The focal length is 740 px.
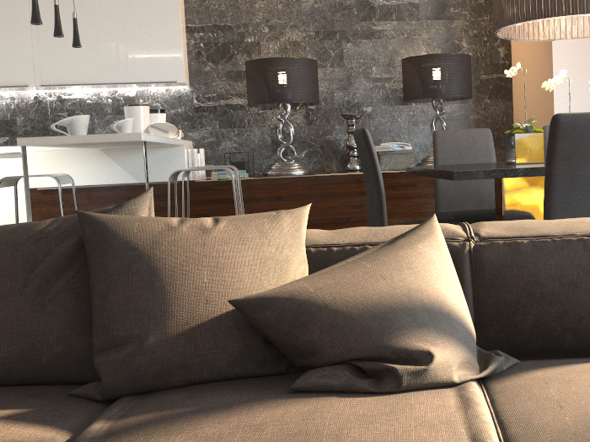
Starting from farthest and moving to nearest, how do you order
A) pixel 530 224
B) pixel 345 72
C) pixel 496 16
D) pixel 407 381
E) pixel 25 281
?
pixel 345 72, pixel 496 16, pixel 530 224, pixel 25 281, pixel 407 381

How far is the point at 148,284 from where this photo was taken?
1.47 m

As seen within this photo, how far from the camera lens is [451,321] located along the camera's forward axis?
1383 millimetres

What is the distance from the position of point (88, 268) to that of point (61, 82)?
4.87 meters

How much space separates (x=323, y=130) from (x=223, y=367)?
5257 millimetres

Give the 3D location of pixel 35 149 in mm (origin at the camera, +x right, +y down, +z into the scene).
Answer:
(-1907, -536, 5775)

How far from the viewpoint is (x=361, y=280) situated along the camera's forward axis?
142 cm

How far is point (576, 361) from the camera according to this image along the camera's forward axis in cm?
144

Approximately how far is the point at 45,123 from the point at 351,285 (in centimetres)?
555

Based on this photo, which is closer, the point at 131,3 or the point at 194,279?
the point at 194,279

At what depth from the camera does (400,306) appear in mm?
1365

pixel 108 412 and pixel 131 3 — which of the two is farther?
pixel 131 3

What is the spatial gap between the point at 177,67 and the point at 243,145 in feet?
2.85

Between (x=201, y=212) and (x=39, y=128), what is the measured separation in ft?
5.42

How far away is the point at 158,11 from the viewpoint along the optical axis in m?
6.06

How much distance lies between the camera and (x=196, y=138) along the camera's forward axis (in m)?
6.51

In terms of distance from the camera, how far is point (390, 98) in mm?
6545

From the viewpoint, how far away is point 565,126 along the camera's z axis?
2.55 metres

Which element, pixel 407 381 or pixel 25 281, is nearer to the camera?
pixel 407 381

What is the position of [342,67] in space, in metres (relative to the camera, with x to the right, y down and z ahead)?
(0.42, -1.35, 6.50)

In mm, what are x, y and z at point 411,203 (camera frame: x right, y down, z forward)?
(942, -142, 5928)

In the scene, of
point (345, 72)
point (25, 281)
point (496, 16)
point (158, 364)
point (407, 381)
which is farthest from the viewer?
point (345, 72)

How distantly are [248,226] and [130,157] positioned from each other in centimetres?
440
